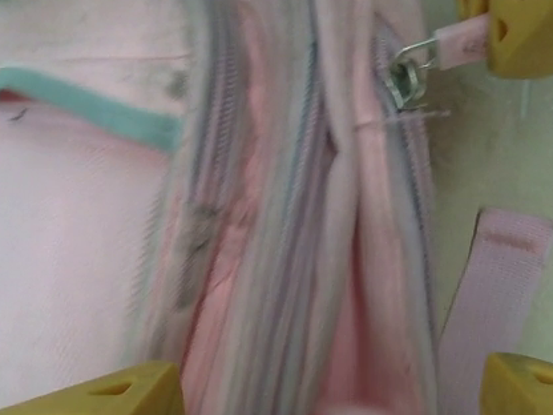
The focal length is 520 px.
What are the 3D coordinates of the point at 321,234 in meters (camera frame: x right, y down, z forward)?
(0.010, 0.006, 0.116)

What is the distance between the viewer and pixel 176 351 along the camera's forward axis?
0.404ft

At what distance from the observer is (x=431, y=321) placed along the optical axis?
11.3 cm

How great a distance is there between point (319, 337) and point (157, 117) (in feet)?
0.233

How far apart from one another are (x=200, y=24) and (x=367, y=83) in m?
0.045

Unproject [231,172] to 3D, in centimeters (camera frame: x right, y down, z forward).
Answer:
(-1.0, -0.9, 12.6)

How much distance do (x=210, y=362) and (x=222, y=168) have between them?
0.147 feet

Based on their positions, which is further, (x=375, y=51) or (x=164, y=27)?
(x=164, y=27)

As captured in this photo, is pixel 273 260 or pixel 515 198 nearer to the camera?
pixel 273 260

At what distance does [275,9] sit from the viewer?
135 millimetres

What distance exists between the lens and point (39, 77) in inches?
7.08

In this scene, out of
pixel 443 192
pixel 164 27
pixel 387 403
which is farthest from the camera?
pixel 443 192

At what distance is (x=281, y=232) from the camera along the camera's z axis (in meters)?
0.115

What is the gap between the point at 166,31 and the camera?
141 mm

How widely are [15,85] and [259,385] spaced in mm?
143

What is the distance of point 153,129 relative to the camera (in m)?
0.141

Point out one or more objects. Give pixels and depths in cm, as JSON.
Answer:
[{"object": "loose pink strap", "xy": [488, 287], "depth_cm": 18.1}]

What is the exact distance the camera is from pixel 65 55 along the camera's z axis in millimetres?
173
